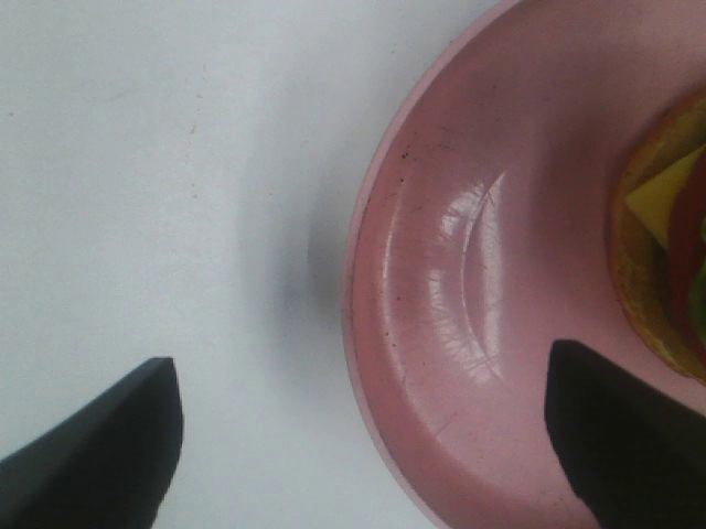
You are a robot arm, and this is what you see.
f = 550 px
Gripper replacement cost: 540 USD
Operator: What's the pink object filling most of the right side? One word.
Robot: Plate
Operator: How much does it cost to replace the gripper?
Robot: Replacing the gripper costs 540 USD.
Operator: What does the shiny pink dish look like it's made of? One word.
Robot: Plastic
Operator: Depth to the pink plate near <462, 274>, please. Give it in cm.
Robot: 18.5 centimeters
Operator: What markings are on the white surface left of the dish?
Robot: It has a few small dark specks and faint scuffs.
